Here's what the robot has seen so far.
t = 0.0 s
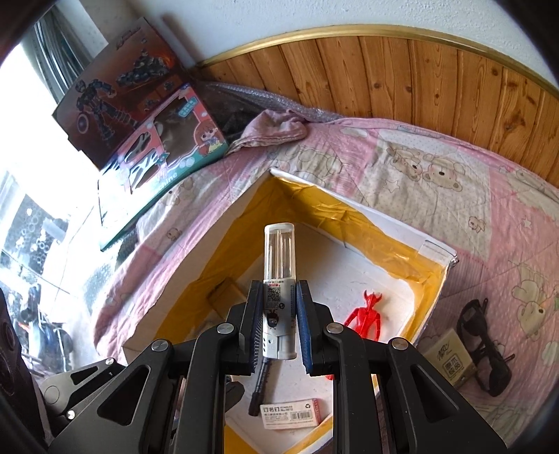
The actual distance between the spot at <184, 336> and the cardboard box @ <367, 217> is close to twenty-nine centimetres.
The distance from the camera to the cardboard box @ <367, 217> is nineteen centimetres.
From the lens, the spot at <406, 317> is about twenty-one centimetres away.
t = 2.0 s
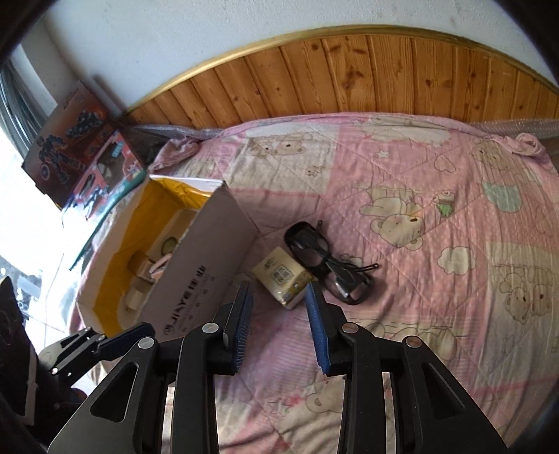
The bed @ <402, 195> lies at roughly thirty centimetres from the camera.
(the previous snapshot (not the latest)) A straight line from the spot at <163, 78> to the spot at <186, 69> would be seven centimetres long.
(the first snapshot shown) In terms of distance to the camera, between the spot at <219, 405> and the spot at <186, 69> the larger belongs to the spot at <186, 69>.
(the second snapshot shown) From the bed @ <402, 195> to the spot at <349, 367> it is thirty-one centimetres.
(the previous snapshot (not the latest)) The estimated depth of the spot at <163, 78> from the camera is forty-six centimetres.
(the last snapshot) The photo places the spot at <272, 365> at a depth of twenty-four centimetres.
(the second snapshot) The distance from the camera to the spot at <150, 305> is twenty centimetres.
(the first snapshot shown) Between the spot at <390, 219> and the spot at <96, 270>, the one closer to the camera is the spot at <390, 219>.
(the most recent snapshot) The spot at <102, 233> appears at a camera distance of fifty-one centimetres.
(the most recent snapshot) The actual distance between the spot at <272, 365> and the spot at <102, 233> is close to sixty-three centimetres.
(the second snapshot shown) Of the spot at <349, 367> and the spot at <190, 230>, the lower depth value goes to the spot at <349, 367>.
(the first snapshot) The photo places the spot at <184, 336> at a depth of twenty-seven centimetres.
